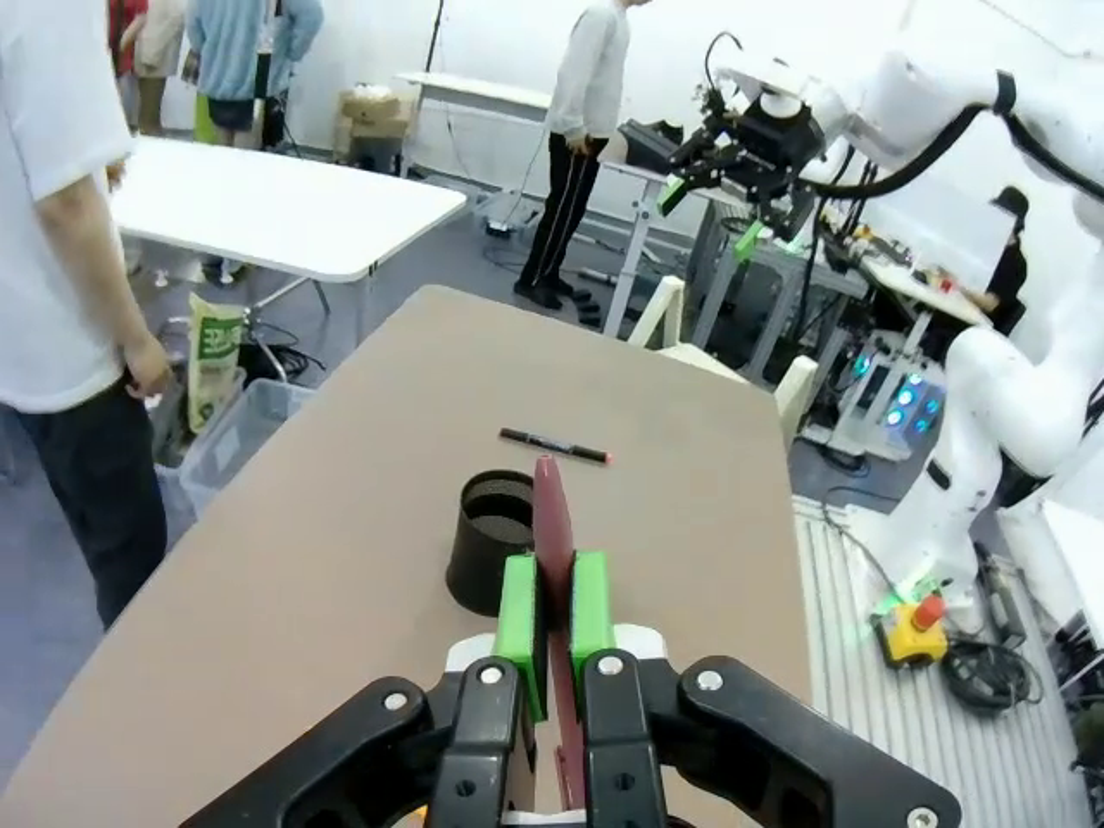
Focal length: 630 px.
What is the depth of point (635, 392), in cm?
87.7
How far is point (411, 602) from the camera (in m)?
0.52
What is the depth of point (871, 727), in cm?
65.0
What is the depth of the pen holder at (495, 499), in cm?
55.1
